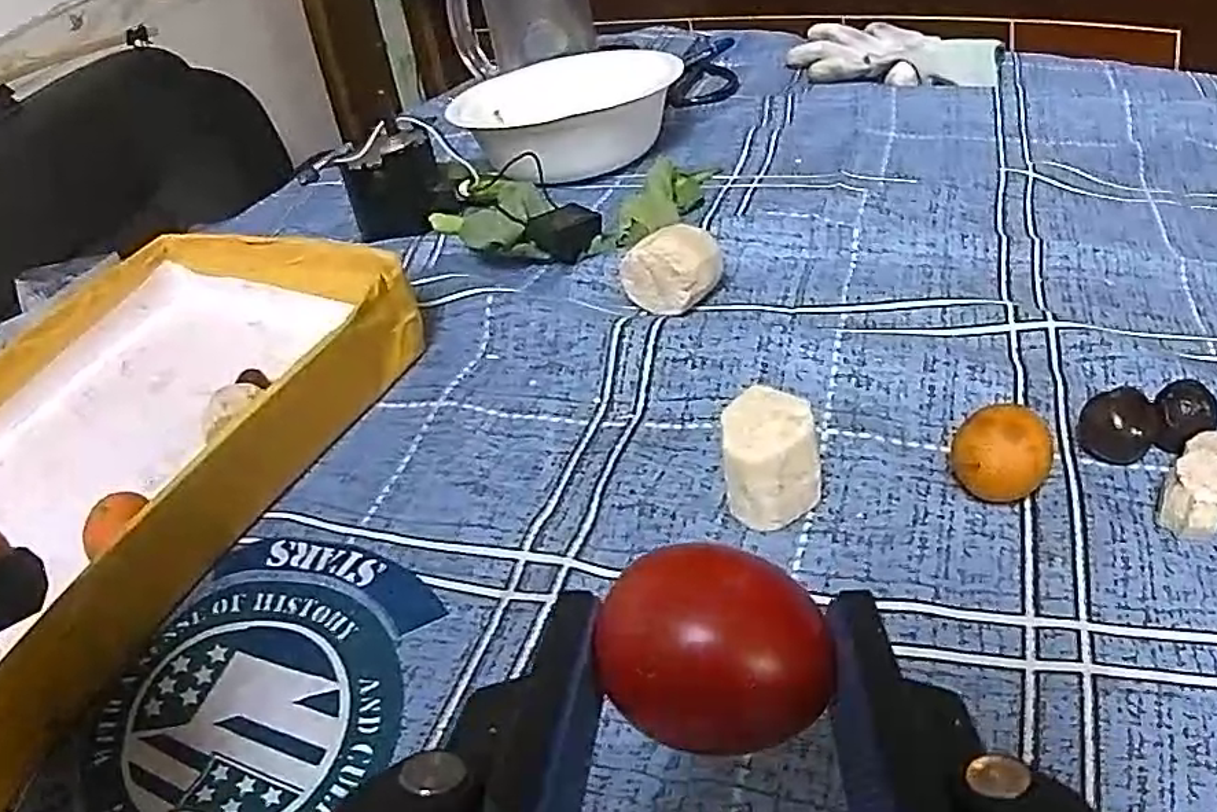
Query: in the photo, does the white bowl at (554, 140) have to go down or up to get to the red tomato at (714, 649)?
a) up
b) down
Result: b)
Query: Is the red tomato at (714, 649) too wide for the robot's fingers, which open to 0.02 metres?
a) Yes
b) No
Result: a)
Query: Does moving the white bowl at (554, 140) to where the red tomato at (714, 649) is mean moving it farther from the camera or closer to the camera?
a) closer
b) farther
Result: a)
